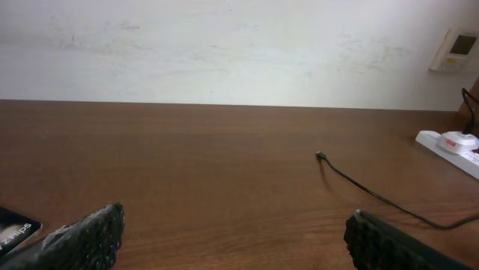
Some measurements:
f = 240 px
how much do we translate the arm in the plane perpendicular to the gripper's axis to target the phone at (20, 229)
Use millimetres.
234 millimetres left and 131 millimetres down, then it's aligned.
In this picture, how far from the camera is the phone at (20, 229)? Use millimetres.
The depth is 258 millimetres.
